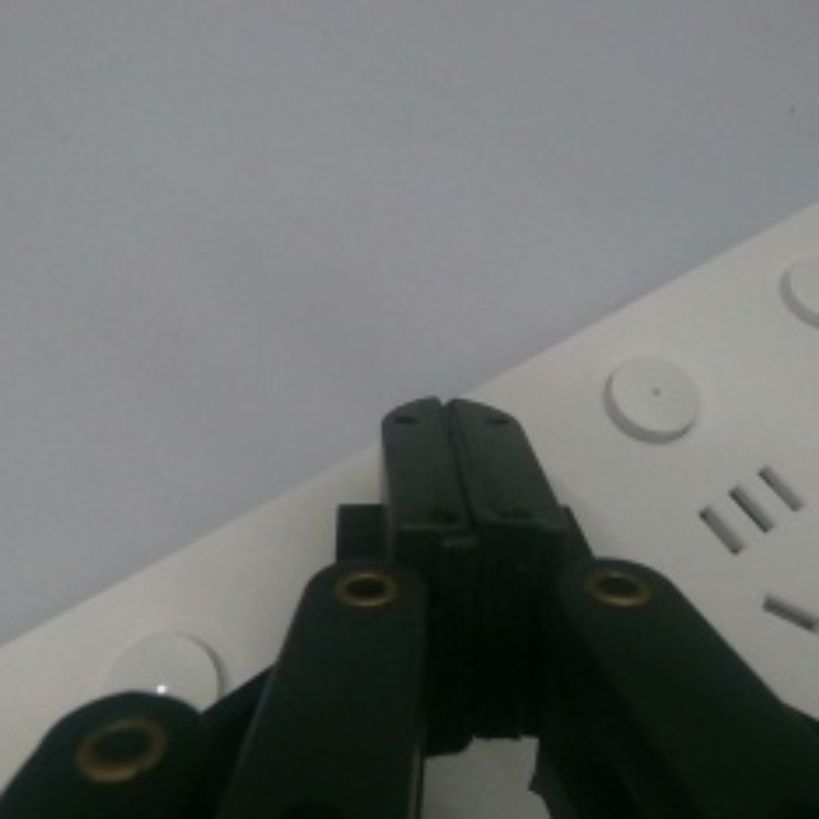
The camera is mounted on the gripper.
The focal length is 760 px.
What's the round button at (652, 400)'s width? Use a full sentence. The round button at (652, 400) measures 1.3 cm across.
